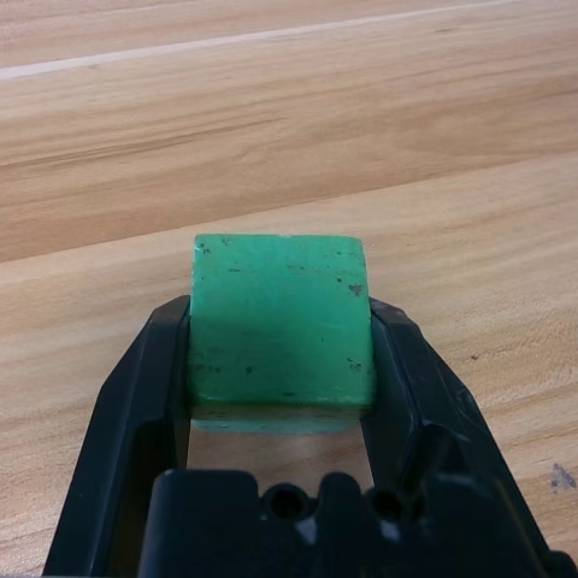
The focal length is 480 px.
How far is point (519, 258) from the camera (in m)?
0.166
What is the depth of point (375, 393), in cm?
9.6
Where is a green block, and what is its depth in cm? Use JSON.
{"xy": [281, 323], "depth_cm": 10.1}
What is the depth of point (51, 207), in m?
0.172
